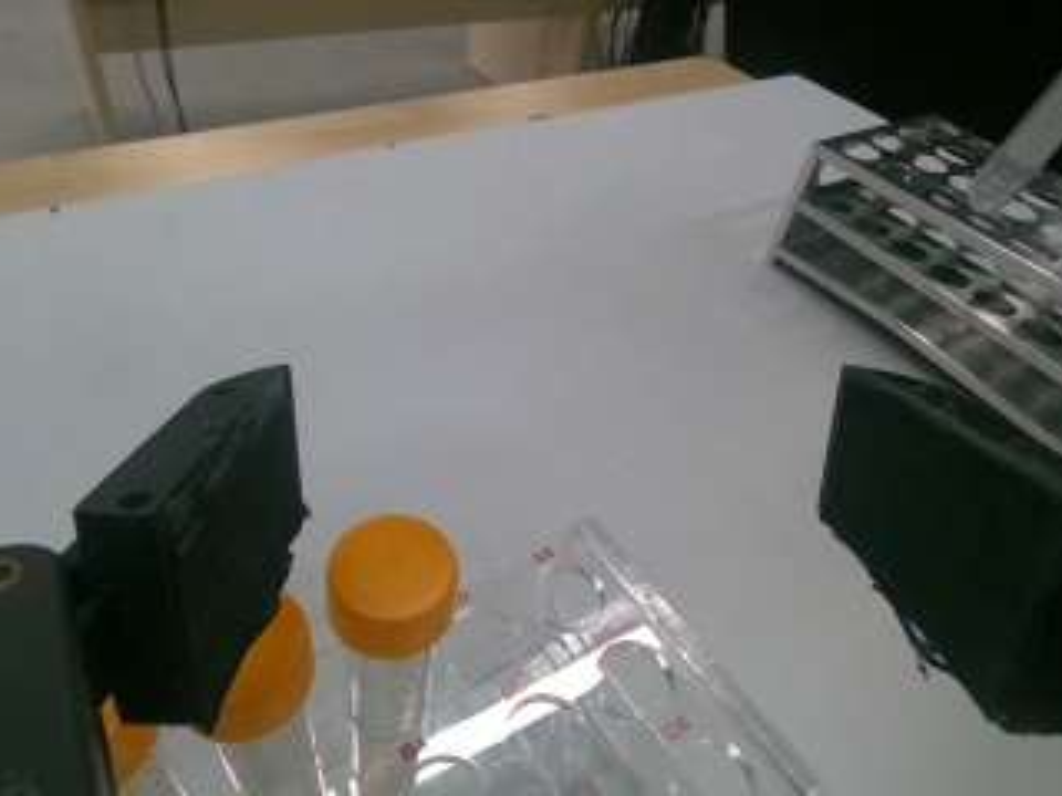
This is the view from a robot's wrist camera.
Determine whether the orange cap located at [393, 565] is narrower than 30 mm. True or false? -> true
